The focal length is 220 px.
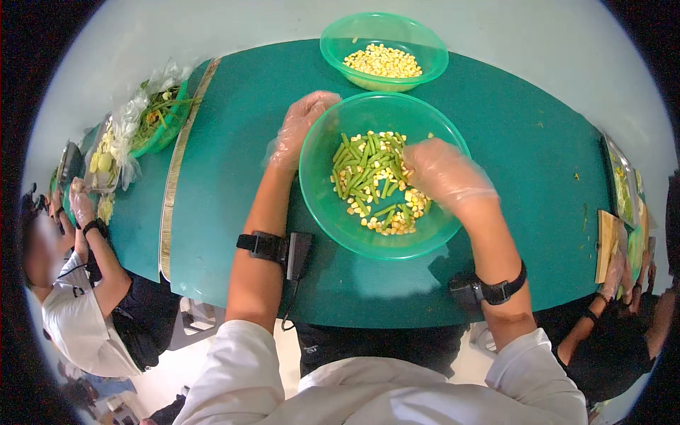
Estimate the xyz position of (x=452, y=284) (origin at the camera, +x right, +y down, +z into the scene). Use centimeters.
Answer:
(17.2, 10.2, 33.6)

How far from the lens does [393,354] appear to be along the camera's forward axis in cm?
42.2

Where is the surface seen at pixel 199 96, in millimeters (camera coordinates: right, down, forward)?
(-382, -321, 371)

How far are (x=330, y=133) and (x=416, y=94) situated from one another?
0.610 ft

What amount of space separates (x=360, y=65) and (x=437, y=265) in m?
0.404

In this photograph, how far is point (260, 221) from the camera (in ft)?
0.923

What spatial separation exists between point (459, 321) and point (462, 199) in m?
0.297

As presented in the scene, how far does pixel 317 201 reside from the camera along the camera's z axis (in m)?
0.285

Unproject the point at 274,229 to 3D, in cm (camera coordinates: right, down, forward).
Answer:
(-10.7, 0.6, 28.7)

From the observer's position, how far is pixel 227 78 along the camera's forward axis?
1.214 feet

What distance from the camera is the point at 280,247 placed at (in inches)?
11.37

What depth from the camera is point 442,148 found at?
0.771ft

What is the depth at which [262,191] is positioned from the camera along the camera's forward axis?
282 mm

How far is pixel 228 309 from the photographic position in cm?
25.5

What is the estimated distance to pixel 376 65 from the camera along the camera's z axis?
347mm
